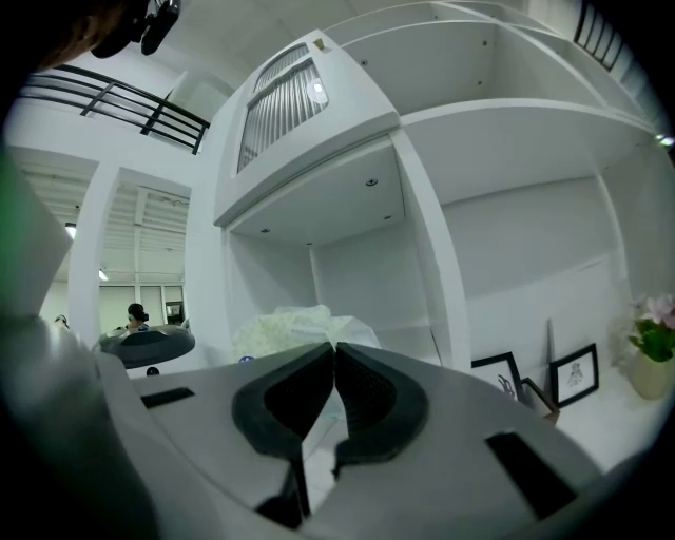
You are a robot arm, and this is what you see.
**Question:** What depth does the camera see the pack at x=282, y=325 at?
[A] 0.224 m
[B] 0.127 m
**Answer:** B

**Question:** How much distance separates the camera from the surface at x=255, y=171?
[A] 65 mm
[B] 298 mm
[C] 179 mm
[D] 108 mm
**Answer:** C

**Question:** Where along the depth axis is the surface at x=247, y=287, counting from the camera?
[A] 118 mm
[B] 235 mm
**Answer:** B

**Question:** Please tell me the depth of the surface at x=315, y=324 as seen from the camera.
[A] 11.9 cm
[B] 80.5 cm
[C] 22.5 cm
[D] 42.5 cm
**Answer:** A

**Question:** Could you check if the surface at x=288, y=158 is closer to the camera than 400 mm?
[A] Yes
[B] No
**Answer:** A

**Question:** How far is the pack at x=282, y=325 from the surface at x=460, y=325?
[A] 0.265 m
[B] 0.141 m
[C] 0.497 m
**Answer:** B

